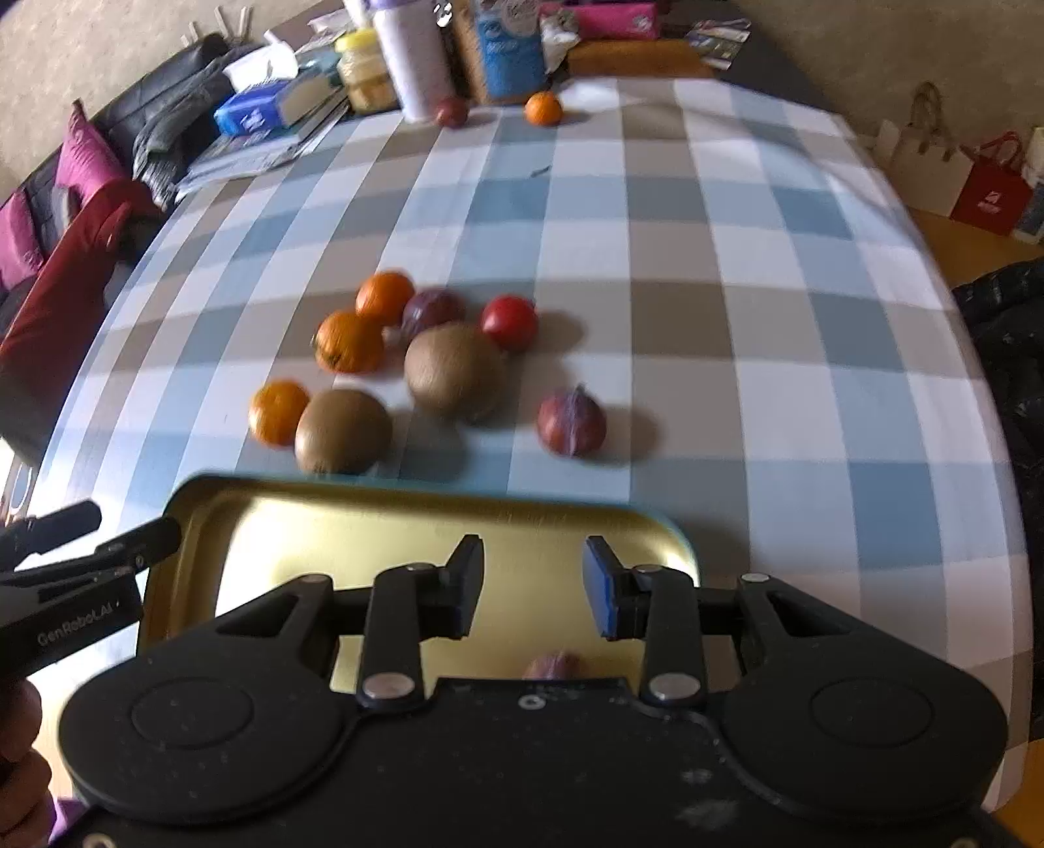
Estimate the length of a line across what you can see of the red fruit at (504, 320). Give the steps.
Real size ~ 3.4 cm
Opposite edges: (482, 311), (535, 333)
Size in pixels = sqrt((535 - 482)**2 + (333 - 311)**2) = 57 px
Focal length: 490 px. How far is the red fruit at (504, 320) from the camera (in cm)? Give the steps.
Depth = focal length * real size / size in pixels = 490 * 3.4 / 57 = 29.2 cm
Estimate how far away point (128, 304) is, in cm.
41.6
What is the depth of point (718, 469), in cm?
24.5
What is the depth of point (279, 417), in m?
0.261
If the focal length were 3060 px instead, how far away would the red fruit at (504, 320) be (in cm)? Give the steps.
Depth = focal length * real size / size in pixels = 3060 * 3.4 / 57 = 182.5 cm
